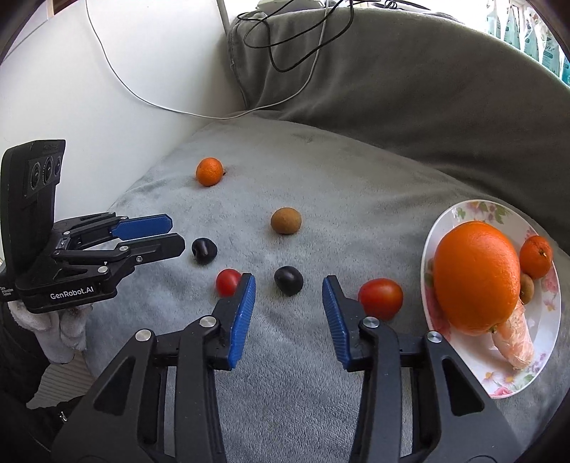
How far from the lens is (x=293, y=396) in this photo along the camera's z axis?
112 millimetres

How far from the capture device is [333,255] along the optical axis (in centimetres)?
17.9

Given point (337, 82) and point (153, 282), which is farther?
point (337, 82)

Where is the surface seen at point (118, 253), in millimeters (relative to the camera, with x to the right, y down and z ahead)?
(-109, 19, 111)

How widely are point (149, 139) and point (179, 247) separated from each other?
11.13 inches

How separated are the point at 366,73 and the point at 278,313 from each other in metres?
0.295

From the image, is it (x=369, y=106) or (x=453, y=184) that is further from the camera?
(x=369, y=106)

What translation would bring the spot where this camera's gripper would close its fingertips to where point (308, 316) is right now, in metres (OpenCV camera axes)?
(0.015, 0.030, 0.021)

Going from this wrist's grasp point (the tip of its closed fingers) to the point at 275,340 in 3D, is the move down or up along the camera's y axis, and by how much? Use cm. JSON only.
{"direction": "down", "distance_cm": 4.6}

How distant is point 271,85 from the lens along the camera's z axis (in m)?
0.342

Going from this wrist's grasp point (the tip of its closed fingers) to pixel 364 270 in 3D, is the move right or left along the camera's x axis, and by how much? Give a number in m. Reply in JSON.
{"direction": "right", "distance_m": 0.061}

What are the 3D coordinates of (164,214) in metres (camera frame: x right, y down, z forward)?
(-0.112, -0.009, 0.179)

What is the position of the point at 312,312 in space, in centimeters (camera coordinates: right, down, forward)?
(1.9, 6.4, 15.2)

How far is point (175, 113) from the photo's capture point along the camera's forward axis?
0.328m

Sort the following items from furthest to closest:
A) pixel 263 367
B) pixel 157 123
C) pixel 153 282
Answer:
pixel 157 123
pixel 153 282
pixel 263 367

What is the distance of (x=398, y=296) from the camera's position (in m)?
0.127

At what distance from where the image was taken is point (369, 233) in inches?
7.32

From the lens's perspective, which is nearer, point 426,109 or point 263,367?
point 263,367

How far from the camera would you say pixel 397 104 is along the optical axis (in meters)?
0.228

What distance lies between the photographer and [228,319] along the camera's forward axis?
0.081 m

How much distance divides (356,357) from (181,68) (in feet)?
1.469

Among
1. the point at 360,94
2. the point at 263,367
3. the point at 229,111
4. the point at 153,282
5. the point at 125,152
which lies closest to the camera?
the point at 263,367

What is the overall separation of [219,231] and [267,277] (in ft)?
0.247

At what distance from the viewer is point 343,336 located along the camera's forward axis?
73 mm

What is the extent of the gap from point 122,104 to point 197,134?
162 millimetres

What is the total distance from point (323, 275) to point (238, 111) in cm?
40.9

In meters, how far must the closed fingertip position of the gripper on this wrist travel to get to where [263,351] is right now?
0.056
